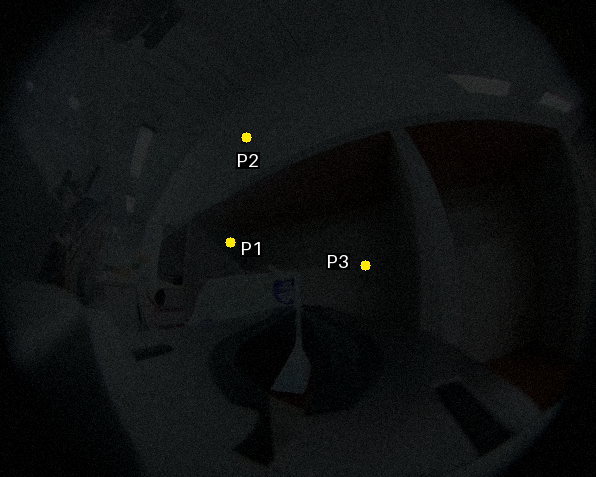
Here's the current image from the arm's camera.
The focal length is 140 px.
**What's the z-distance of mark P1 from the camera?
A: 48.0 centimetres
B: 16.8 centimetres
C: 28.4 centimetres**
C

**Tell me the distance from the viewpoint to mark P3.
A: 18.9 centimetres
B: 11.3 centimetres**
A

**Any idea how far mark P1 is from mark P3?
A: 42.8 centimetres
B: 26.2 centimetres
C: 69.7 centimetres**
B

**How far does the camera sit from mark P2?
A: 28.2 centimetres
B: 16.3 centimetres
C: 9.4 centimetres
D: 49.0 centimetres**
D

